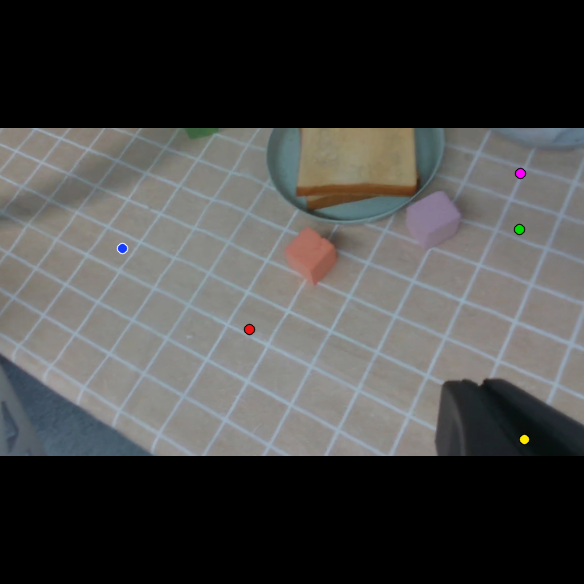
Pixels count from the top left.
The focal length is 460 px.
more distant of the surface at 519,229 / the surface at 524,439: the surface at 519,229
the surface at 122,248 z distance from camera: 53.8 cm
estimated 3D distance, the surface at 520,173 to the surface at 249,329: 31.9 cm
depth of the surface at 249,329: 46.9 cm
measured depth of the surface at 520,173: 48.1 cm
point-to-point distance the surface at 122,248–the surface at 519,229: 42.6 cm
